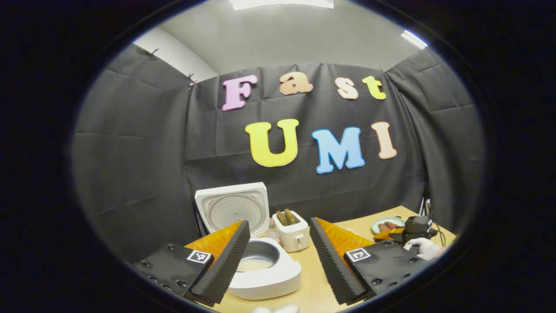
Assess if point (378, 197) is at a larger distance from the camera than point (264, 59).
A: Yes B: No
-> B
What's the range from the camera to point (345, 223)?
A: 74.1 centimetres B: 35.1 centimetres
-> A
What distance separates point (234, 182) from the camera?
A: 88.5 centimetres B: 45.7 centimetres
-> A
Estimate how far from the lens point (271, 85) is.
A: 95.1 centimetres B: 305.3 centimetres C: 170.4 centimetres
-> A
